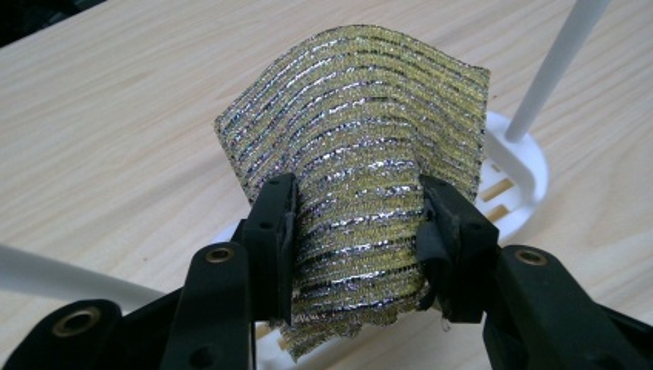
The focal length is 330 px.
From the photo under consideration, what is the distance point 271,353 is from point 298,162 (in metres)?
0.08

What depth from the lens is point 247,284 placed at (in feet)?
0.20

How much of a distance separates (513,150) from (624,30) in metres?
0.13

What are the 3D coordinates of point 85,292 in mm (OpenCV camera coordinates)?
(-56, 25, 77)

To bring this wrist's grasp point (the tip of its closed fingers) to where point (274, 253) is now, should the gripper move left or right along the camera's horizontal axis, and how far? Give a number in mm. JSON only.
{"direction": "left", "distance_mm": 22}

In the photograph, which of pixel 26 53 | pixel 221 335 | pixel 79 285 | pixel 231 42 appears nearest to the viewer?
pixel 221 335

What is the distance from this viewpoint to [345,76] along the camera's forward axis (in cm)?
10.3

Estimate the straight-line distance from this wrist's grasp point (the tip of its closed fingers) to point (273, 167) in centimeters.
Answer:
3.2

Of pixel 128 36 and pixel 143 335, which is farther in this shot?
pixel 128 36

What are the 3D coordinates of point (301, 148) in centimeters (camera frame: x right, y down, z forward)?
(-0.7, -1.1, 10.2)

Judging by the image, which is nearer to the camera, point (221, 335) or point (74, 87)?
point (221, 335)

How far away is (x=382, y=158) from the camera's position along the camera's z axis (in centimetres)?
9.0

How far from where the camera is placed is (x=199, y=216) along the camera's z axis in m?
0.18

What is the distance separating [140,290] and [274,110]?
6.9 cm

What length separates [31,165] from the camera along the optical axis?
0.22m

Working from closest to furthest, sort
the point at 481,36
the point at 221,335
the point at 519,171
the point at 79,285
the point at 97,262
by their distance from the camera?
the point at 221,335, the point at 79,285, the point at 519,171, the point at 97,262, the point at 481,36

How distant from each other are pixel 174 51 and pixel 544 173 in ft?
0.82

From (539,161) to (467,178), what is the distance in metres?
0.05

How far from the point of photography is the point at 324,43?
112mm

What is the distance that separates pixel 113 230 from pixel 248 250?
154mm

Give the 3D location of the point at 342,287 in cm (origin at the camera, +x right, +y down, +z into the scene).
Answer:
(0.4, 2.5, 8.0)

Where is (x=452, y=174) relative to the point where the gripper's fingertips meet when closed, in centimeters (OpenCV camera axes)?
(3.3, -1.0, 0.2)

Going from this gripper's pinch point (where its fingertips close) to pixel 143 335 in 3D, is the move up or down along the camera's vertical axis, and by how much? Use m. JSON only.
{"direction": "down", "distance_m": 0.022}

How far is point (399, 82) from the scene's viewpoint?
10.6cm

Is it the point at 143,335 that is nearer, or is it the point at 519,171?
the point at 143,335

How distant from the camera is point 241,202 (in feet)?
0.60

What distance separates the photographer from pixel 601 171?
162 mm
